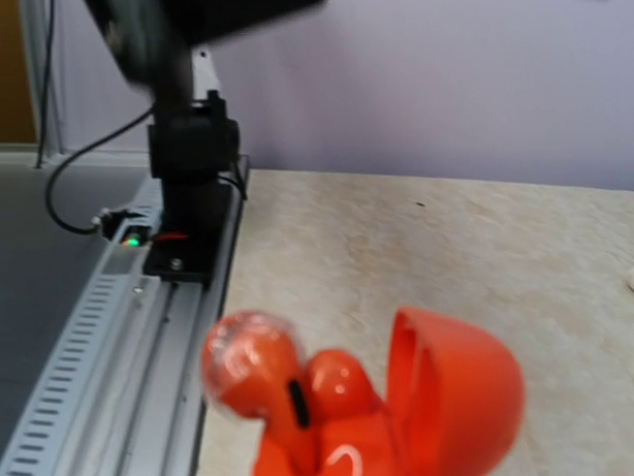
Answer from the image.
**I want to know how far point (x=484, y=160) is from the case at pixel (x=451, y=394). (Unit: cm) Spell it out.**
Seventy-eight centimetres

**Let me check the distance from the protruding earbud at pixel (x=250, y=368) to point (x=341, y=230). (Unit: cm) Spell it out.**
Fifty-two centimetres

**Estimate how far from the lens the case at pixel (x=451, y=394) is. (Unit: cm) Spell it out.**
Six centimetres

**the depth at the protruding earbud at pixel (x=250, y=368) in cm? Spell it out.**
Eight centimetres

**From this vantage point, how far off is point (x=387, y=66) in cm? Spell it out.**
Seventy-one centimetres

**Guess how far point (x=484, y=160) is from the lens. (Unit: cm) Spell it out.**
Seventy-nine centimetres

**Where along the depth axis is point (x=341, y=230), counting from the camera in cm? Spell it out.**
Sixty centimetres

